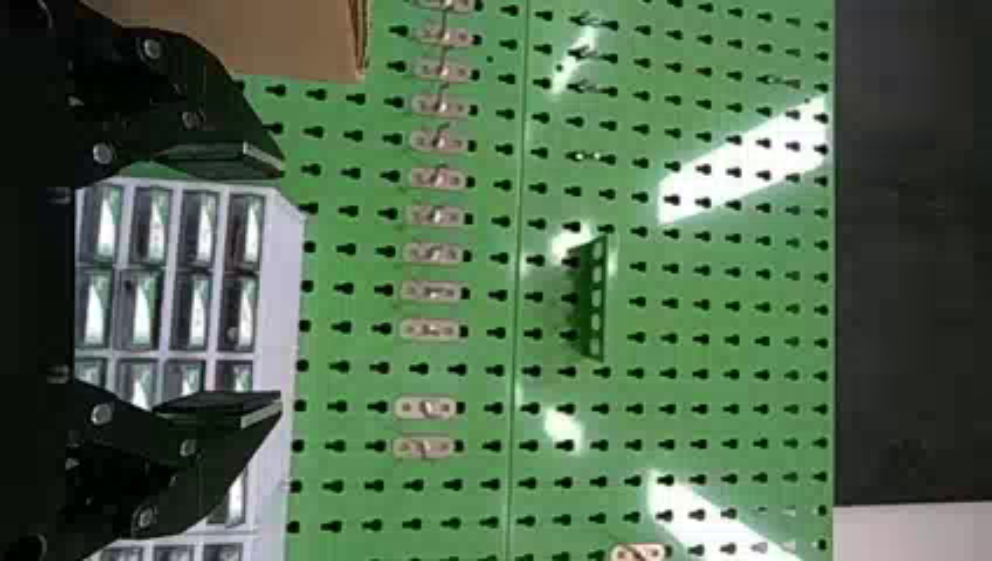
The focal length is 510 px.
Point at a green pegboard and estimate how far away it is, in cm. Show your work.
Pixel: (646, 127)
Edge pixels: (307, 280), (831, 280)
Span in pixels = 831 - 307 = 524 px
Physical span ≈ 85.1 cm
Distance from the camera = focal length · physical span / span in pixels = 510 · 85.1 / 524 = 82.8 cm
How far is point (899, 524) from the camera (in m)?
1.006
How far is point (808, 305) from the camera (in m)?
0.843
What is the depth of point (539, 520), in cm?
74.9
